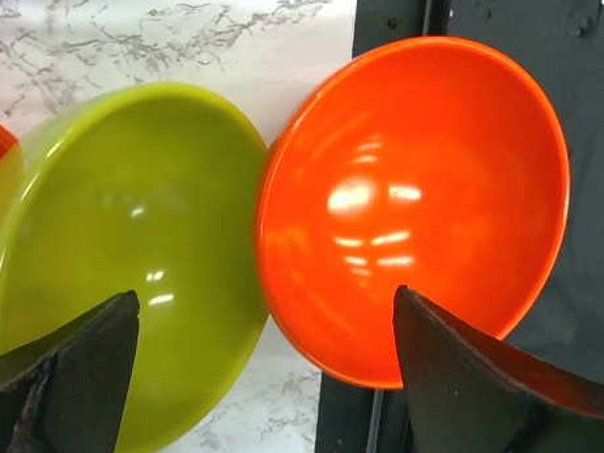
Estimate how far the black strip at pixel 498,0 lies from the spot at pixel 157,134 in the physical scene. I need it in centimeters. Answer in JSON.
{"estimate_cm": 14.2}
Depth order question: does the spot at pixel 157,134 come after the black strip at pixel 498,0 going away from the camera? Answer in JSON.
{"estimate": false}
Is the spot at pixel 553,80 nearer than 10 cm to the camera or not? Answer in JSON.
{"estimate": false}
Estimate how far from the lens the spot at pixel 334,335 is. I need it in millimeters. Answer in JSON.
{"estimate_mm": 172}
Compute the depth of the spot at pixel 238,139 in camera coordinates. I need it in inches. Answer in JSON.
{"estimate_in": 6.1}
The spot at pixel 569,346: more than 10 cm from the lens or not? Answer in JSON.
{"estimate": true}
